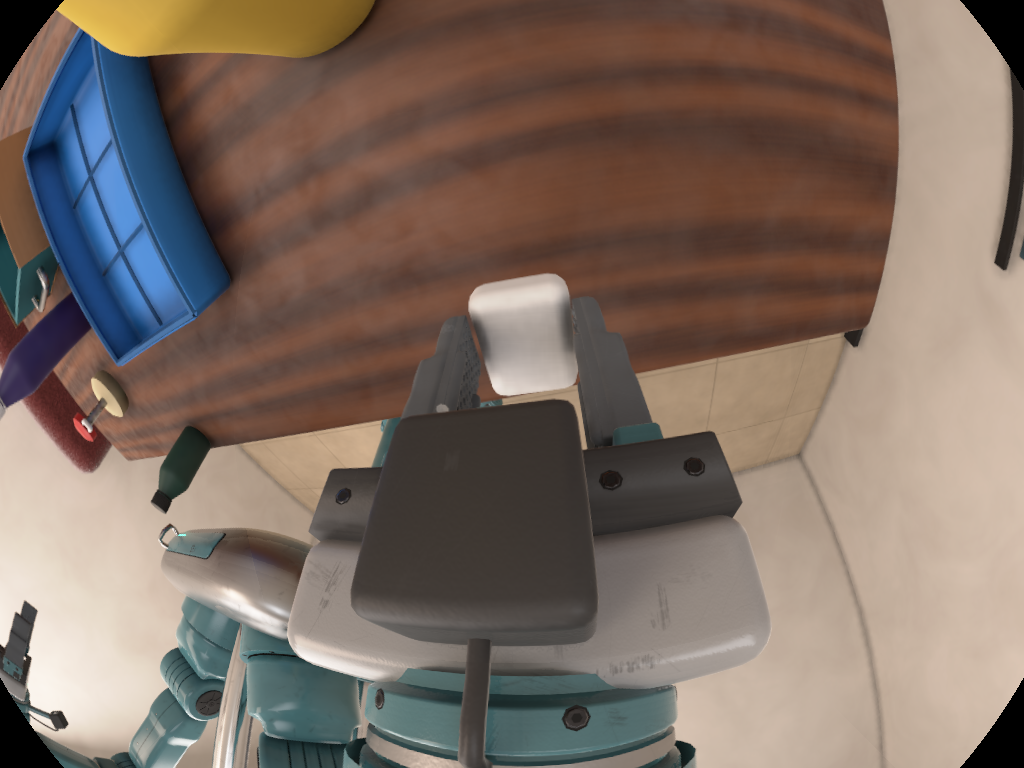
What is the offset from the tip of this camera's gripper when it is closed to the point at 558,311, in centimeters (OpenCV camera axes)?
(1.5, -0.8, -0.9)

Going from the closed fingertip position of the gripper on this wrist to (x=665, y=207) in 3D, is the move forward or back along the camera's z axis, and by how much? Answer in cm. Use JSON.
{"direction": "forward", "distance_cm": 3.1}

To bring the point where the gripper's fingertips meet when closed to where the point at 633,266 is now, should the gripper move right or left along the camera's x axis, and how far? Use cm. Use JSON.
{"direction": "right", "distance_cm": 7.5}

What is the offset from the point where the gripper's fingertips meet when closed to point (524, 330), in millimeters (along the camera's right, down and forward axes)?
(0, 0, -3)

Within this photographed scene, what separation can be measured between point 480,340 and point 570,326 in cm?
4.1

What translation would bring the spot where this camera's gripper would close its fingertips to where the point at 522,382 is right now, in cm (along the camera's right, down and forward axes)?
(0.0, 2.2, 1.7)

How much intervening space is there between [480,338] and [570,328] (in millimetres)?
41

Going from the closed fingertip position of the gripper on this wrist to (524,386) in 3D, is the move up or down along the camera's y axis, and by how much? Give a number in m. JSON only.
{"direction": "down", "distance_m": 0.024}

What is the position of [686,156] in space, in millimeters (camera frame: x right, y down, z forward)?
(104, -135, 164)

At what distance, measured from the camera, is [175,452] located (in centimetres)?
32.3

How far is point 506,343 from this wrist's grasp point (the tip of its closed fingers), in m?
0.009

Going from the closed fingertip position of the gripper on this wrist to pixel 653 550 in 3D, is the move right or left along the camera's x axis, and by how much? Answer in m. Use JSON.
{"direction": "right", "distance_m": 0.019}

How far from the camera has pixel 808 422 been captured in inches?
54.97

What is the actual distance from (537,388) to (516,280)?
0.055m

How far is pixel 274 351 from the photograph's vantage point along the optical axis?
272mm

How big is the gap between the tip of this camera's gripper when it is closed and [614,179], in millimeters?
114

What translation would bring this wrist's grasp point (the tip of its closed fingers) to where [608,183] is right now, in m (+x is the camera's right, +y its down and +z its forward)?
(0.052, -0.095, 0.025)

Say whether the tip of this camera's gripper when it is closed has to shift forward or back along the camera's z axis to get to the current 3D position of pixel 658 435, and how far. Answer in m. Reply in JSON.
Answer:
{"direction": "back", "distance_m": 0.074}

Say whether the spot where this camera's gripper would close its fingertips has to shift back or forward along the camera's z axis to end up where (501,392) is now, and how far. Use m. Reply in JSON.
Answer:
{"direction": "forward", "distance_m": 0.023}

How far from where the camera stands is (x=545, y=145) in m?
0.168
